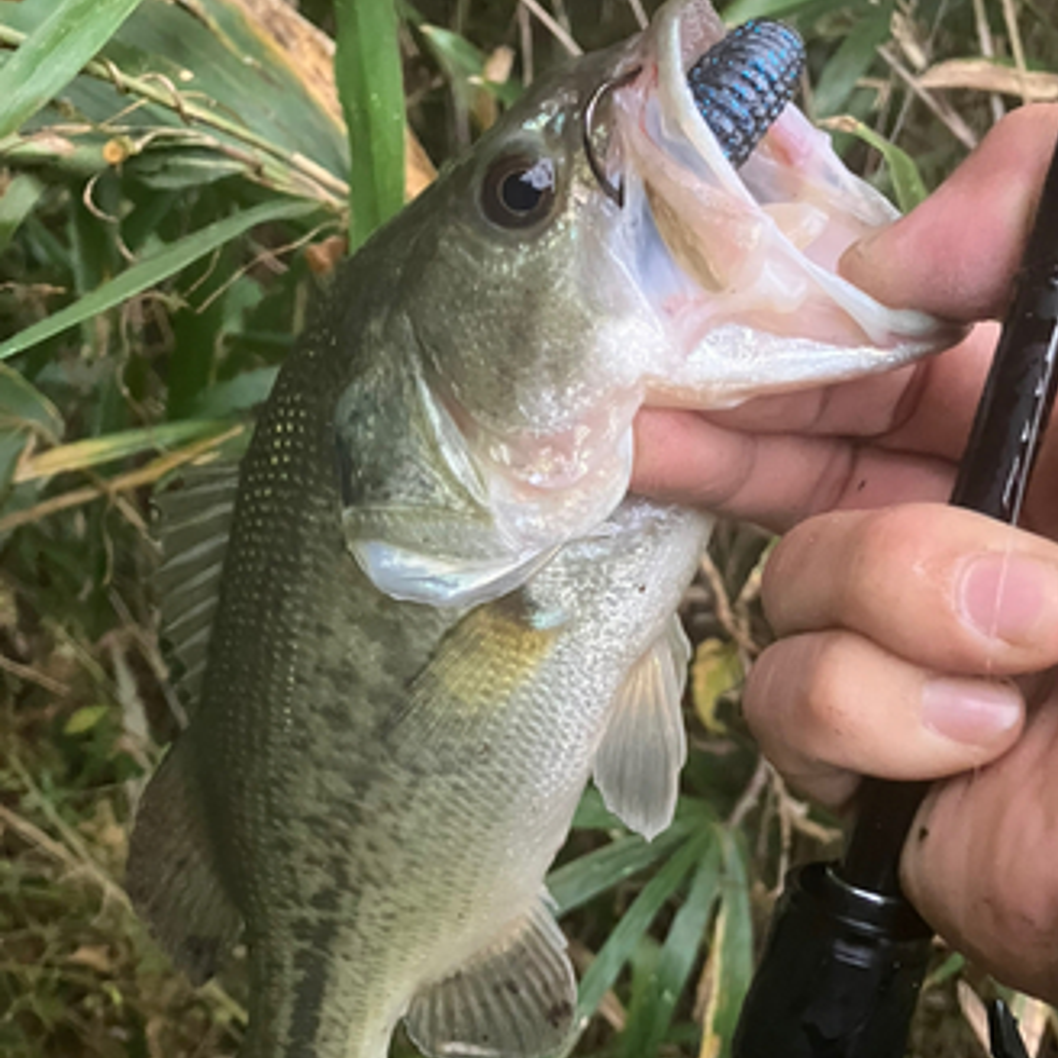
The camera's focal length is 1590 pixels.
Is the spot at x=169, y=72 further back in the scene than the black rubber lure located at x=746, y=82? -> yes
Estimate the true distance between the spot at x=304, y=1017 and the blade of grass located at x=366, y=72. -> 17.7 centimetres
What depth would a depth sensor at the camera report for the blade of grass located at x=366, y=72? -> 29.7 centimetres
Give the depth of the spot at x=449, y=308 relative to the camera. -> 24.4 centimetres
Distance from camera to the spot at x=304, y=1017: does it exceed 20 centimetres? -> yes
